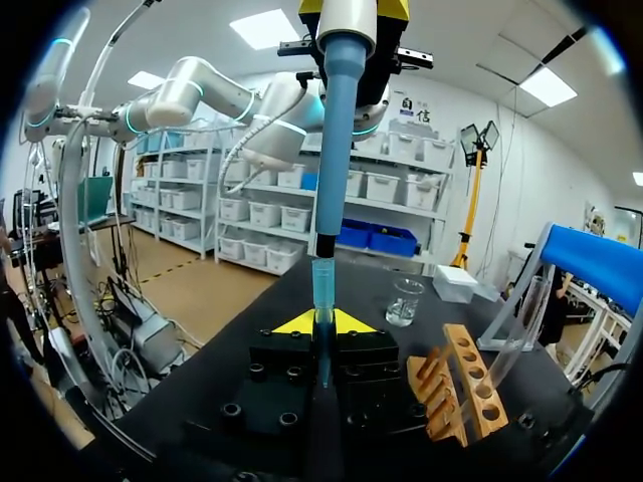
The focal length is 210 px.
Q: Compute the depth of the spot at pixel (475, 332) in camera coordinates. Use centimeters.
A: Its depth is about 34.5 centimeters.
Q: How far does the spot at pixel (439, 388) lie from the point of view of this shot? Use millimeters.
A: It's roughly 157 millimeters from the lens.
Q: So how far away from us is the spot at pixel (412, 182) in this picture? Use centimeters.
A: Somewhere near 166.0 centimeters.
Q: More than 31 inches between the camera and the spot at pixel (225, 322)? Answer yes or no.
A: yes
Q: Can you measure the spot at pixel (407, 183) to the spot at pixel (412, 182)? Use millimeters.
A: Around 46 millimeters, point to point.
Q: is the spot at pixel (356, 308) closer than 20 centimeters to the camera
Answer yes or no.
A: no
